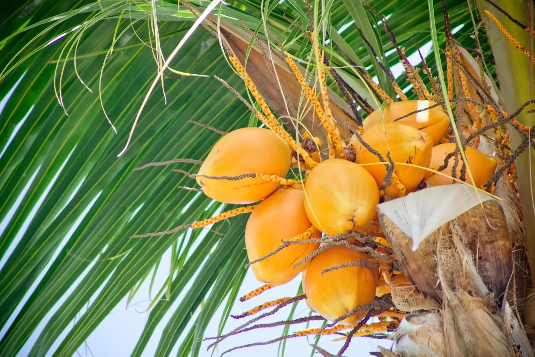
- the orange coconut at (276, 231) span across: 0.17m
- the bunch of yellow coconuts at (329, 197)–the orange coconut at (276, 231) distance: 0.16m
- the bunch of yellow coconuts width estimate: 0.53m
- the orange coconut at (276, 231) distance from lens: 1.39m
